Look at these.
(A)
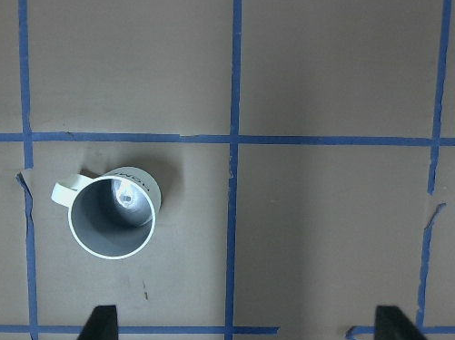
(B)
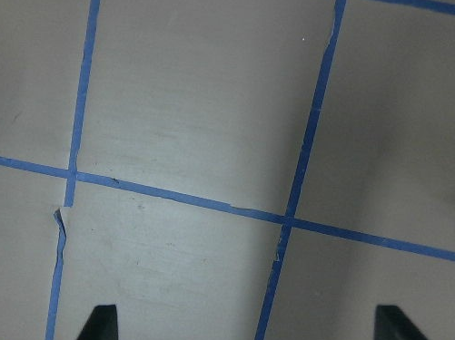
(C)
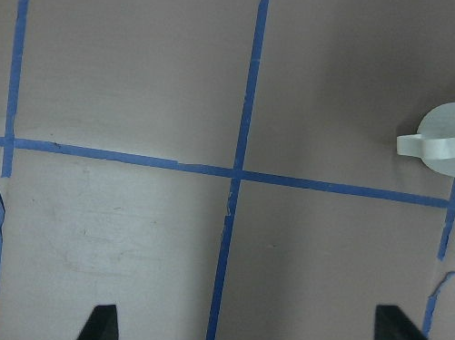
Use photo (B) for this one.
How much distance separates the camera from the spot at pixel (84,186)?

about 0.461 meters

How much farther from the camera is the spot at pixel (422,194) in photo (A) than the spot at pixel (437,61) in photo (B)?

0.106 meters

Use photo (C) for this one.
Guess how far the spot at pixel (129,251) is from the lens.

about 0.454 meters

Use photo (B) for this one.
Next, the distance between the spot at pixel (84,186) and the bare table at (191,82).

about 0.166 meters

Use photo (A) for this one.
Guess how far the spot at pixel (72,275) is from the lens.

about 0.509 meters

